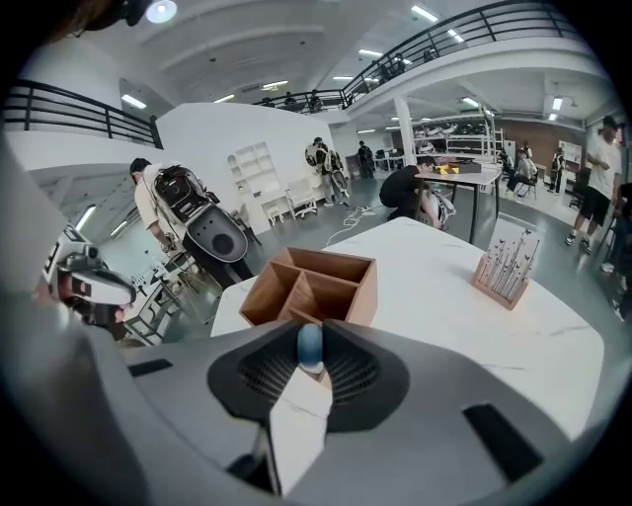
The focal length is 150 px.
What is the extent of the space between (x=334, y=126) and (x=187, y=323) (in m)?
6.802

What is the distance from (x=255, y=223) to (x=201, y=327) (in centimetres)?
250.0

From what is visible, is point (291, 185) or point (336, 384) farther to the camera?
point (291, 185)

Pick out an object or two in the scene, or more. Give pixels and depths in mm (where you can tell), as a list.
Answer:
- box (311,287): 241 mm
- stand (506,264)

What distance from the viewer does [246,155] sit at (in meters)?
2.862

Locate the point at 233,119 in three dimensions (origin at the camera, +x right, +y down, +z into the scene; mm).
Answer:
(-1795, -2909, 2454)

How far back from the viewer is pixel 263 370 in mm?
66

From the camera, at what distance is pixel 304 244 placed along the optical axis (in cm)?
226.9

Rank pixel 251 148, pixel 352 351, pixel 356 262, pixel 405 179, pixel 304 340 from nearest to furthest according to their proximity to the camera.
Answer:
pixel 352 351
pixel 304 340
pixel 356 262
pixel 405 179
pixel 251 148

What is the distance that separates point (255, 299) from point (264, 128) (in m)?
3.957

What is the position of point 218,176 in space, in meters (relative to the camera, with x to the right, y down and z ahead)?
(-2.098, -1.605, 2.771)

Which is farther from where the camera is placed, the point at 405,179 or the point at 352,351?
the point at 405,179

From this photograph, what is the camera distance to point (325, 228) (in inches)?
99.32

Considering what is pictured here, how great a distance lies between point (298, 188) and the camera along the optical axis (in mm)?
3055

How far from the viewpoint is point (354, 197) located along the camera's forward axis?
3673mm

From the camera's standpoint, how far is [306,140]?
3257mm

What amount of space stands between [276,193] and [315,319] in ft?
11.826

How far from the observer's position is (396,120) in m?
4.107
